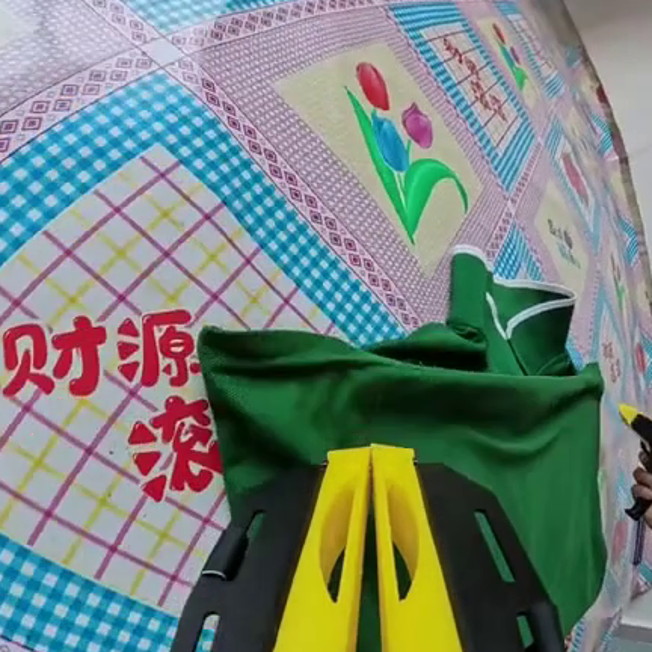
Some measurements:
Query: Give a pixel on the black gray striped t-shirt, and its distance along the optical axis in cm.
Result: Can't see any black gray striped t-shirt.
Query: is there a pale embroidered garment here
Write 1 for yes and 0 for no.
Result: 0
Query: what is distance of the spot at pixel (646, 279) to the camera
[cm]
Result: 136.6 cm.
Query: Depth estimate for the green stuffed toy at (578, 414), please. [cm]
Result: Green stuffed toy not visible.
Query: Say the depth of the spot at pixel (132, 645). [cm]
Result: 16.4 cm.
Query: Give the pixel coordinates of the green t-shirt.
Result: (433, 418)
